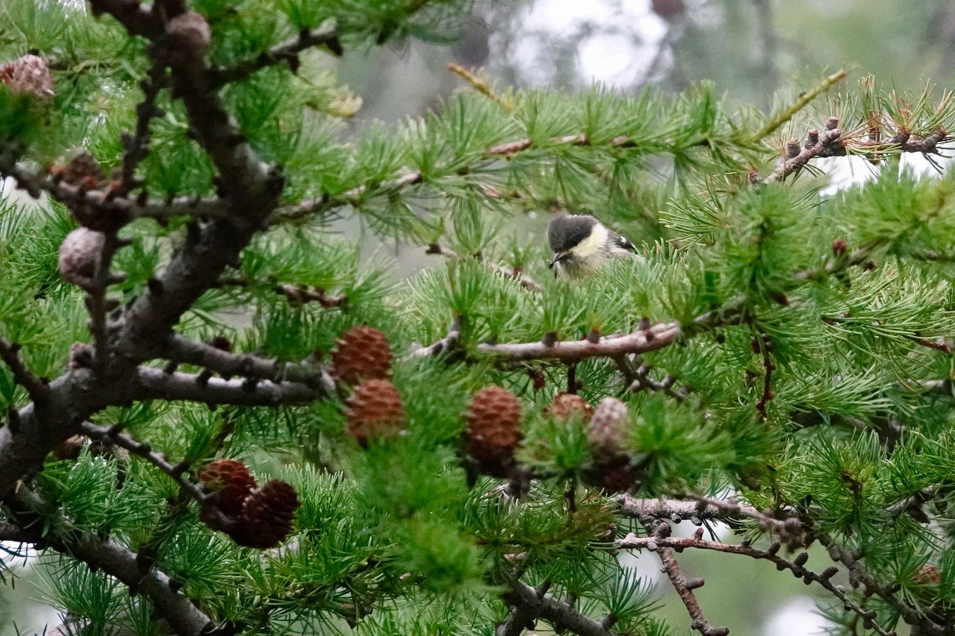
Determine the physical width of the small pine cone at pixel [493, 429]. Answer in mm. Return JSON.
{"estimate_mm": 18}

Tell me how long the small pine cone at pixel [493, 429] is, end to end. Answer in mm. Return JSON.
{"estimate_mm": 29}

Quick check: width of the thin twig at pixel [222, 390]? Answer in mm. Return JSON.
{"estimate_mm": 9}

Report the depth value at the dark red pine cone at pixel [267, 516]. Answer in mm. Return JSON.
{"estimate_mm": 535}

